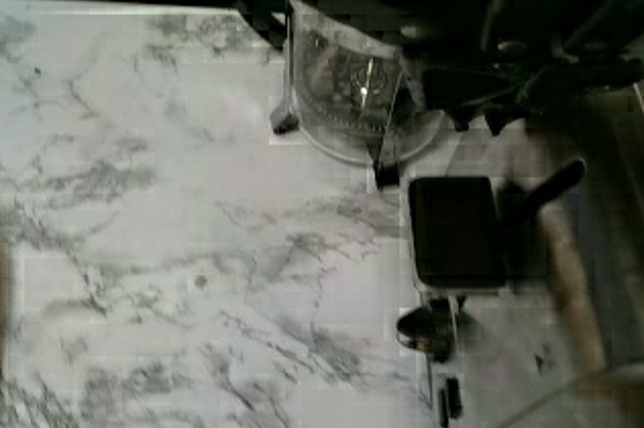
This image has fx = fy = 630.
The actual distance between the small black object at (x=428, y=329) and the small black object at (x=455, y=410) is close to 0.03 meters.
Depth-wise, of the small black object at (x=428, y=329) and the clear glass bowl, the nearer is the small black object.
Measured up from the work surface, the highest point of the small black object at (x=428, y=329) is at 0.07 meters.
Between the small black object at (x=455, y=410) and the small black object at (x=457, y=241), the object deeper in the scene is the small black object at (x=455, y=410).
